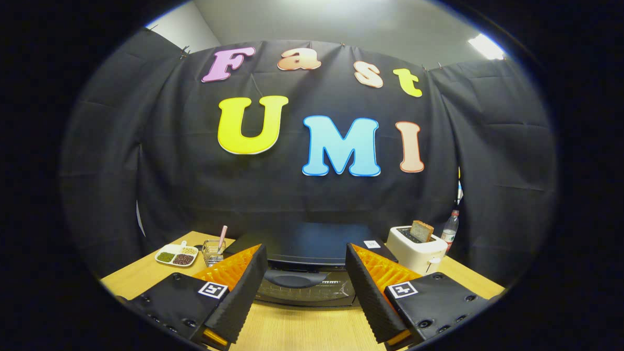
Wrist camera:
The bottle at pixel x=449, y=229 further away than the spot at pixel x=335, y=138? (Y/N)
N.

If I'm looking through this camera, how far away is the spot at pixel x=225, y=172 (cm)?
Around 66.3 centimetres.

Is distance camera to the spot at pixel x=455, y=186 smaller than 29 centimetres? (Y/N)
N.

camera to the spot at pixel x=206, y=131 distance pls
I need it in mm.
Around 667 millimetres.

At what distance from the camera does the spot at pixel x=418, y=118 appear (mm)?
Around 797 millimetres.

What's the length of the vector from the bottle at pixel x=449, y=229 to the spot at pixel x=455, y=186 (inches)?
Around 16.2 inches.

